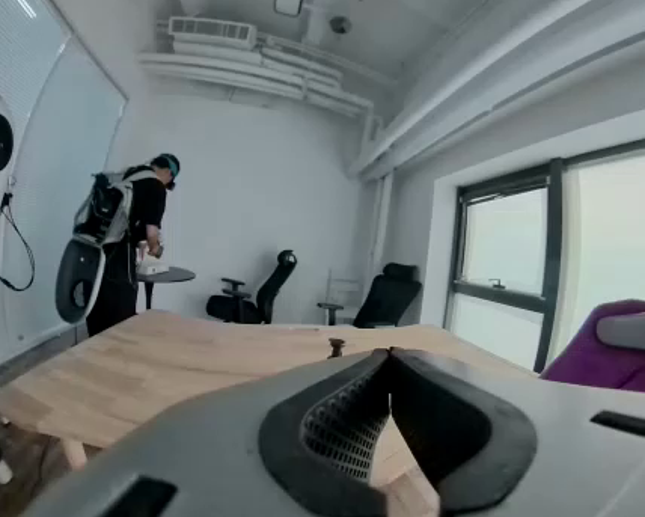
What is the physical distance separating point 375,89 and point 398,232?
178.3cm

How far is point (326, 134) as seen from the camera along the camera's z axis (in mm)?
2515

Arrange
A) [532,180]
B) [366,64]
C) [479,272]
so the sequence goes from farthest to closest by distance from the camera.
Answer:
[366,64] → [479,272] → [532,180]

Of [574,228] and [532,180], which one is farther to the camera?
[532,180]

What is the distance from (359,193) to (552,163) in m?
2.01

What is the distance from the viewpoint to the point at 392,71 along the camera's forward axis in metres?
2.04

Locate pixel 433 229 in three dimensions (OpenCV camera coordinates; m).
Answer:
(0.878, -0.224, 1.659)

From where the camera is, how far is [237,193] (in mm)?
2377

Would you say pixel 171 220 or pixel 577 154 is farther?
pixel 171 220

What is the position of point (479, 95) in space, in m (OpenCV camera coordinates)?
(0.759, -0.838, 0.800)

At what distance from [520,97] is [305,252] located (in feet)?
7.55

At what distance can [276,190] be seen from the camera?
8.044 ft

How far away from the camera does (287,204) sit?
247.7 centimetres

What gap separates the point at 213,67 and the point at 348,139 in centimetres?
171.0

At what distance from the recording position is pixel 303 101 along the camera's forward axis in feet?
8.03

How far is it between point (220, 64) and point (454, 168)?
7.886 feet

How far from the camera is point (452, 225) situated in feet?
5.51

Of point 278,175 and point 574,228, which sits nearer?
point 574,228

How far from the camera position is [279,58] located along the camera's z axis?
6.147ft

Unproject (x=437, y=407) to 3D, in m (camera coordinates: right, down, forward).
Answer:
(0.039, 0.056, 0.069)

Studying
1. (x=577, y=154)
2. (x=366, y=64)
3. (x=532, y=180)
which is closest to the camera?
(x=577, y=154)

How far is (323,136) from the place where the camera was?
8.227 feet

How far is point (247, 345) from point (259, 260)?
1767 mm
